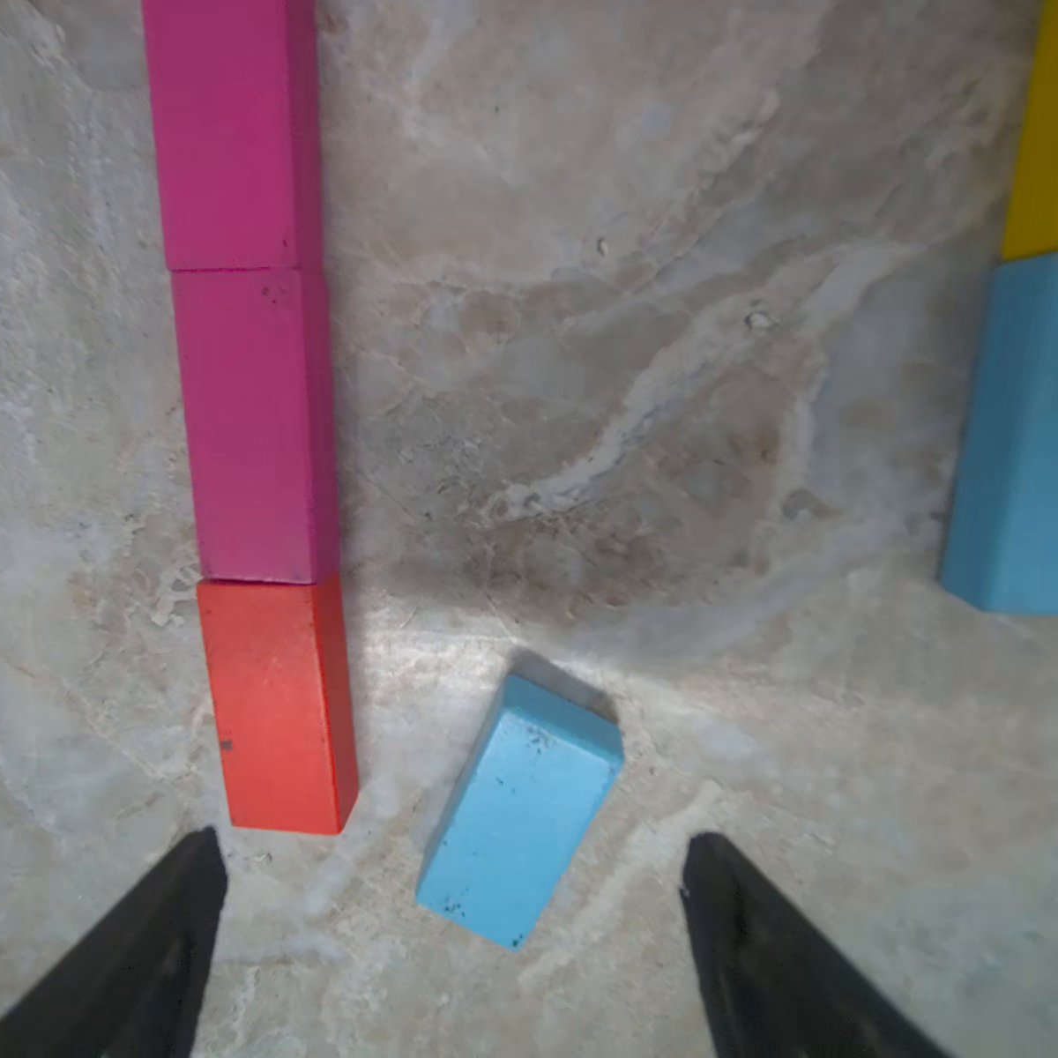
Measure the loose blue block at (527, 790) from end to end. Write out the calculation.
Real span: about 6.3 cm
Edge pixels: (459, 924), (583, 682)
Span in pixels = sqrt((583 - 459)^2 + (924 - 682)^2) = 272 px
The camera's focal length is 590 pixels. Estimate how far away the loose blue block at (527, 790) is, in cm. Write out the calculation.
Depth = focal length * real span / span in pixels = 590 * 6.3 / 272 = 13.7 cm
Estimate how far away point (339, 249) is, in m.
0.127
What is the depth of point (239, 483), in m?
0.126
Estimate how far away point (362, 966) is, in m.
0.172
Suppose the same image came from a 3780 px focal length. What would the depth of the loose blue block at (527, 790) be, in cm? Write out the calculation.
Depth = focal length * real span / span in pixels = 3780 * 6.3 / 272 = 87.6 cm
